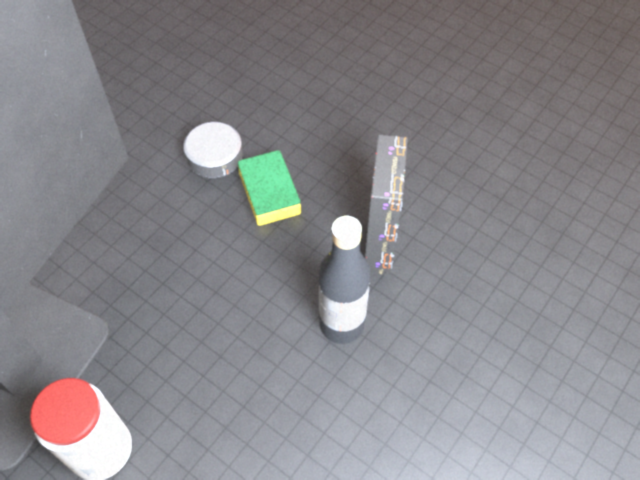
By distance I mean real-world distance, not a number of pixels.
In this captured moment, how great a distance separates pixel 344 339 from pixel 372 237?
0.136 metres

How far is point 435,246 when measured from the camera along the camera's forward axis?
1.024 metres

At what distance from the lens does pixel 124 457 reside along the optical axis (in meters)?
0.851

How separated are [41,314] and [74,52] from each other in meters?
0.360

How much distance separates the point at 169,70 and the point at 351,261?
0.587m

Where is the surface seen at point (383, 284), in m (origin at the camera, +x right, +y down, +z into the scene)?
(0.087, 0.061, 0.992)

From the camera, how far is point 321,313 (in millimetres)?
908

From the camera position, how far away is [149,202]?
1.066 m

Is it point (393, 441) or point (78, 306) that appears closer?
point (393, 441)

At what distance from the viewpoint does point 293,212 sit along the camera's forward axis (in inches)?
41.10

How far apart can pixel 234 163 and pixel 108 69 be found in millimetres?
310

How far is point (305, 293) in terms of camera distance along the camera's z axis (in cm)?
98.5

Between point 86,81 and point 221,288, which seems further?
point 221,288

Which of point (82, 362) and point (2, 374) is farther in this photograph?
point (82, 362)

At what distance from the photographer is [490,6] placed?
1.289 m

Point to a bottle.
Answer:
(343, 284)

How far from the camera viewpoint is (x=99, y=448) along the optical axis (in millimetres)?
780

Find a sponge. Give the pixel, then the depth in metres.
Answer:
(269, 187), 1.042 metres

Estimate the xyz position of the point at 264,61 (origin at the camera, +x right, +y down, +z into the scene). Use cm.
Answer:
(-9.3, -30.0, 121.8)
